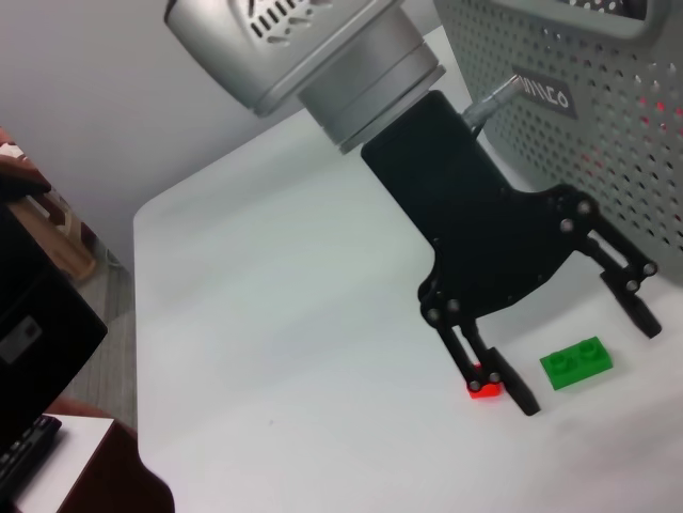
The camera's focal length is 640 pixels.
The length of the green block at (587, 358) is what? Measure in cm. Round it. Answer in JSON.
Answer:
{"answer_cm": 3}
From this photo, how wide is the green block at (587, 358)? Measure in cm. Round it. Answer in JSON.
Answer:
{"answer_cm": 2}
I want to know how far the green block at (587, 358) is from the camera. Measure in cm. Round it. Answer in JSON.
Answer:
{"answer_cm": 33}
